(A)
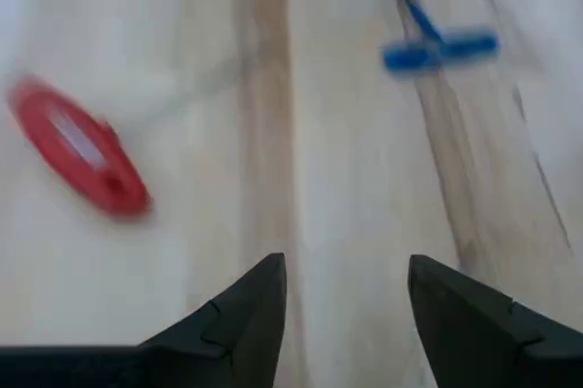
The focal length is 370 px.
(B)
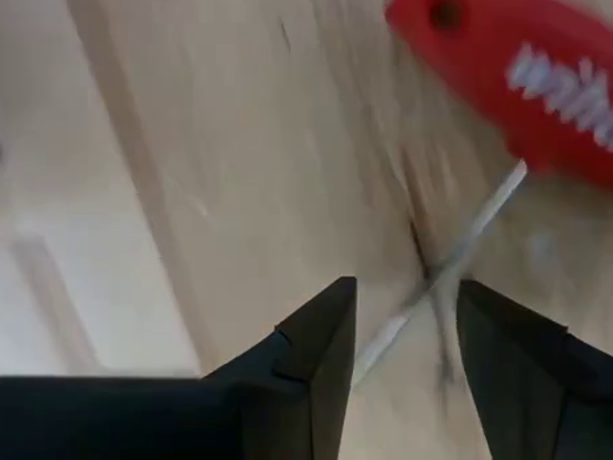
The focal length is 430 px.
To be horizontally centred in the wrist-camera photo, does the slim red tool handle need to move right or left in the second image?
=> left
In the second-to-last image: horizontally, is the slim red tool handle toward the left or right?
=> left
